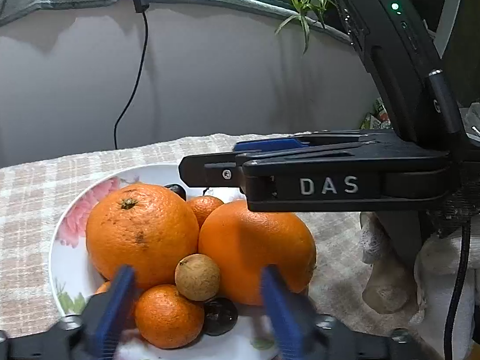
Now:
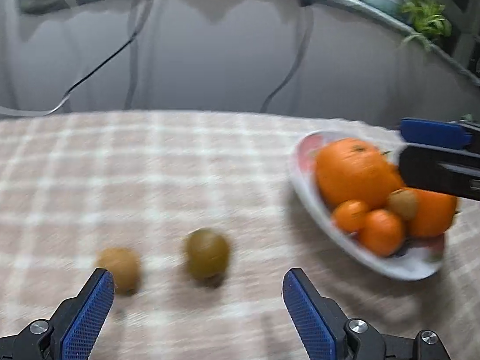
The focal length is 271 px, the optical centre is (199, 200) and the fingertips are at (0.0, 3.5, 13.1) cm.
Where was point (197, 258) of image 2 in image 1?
out of view
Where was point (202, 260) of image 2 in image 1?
out of view
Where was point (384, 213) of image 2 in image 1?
[165, 294]
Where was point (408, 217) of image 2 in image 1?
[197, 297]
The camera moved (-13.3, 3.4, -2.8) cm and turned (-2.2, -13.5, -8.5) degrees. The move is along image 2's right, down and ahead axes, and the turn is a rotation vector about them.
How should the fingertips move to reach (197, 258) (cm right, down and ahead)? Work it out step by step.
Match in image 1: out of view, so can't triangulate
Estimated depth ≈ 15.5 cm
Right of the camera = (x - centre x) * depth / focal length = (197 - 199) * 15.5 / 271 = -0.1 cm
Down from the camera = (y - centre y) * depth / focal length = (258 - 200) * 15.5 / 271 = 3.3 cm
Offset = (right, down, depth) - fingertips = (-0.1, 3.3, 15.5) - (0.0, 3.5, 13.1) = (-0.1, -0.2, 2.4) cm
Is that point where the fingertips would close? no
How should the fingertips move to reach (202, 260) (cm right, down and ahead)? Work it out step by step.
Match in image 1: out of view, so can't triangulate
Estimated depth ≈ 15.4 cm
Right of the camera = (x - centre x) * depth / focal length = (202 - 199) * 15.4 / 271 = 0.2 cm
Down from the camera = (y - centre y) * depth / focal length = (260 - 200) * 15.4 / 271 = 3.4 cm
Offset = (right, down, depth) - fingertips = (0.2, 3.4, 15.4) - (0.0, 3.5, 13.1) = (0.2, -0.1, 2.3) cm
Is that point where the fingertips would close? no
